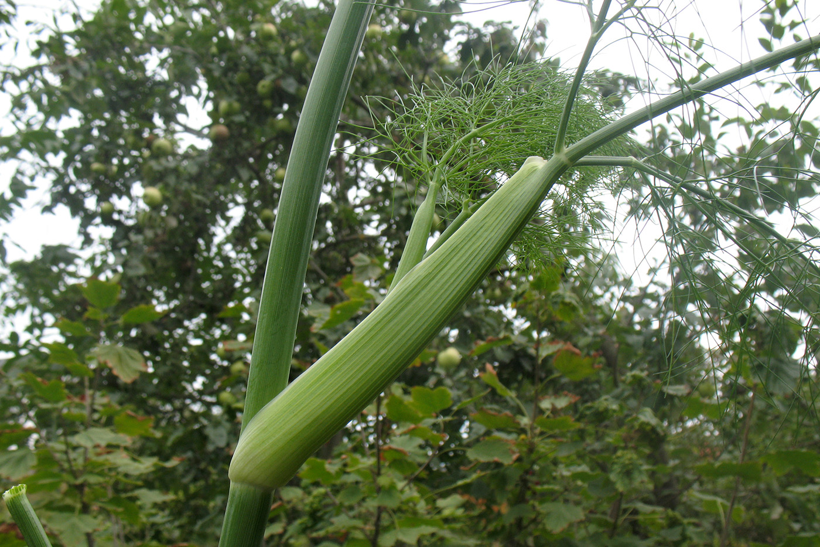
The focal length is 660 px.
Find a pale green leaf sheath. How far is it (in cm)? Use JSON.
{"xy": [387, 336], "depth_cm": 18.0}
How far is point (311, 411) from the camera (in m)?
0.177
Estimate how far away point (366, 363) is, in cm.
17.8
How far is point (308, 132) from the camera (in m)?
0.205
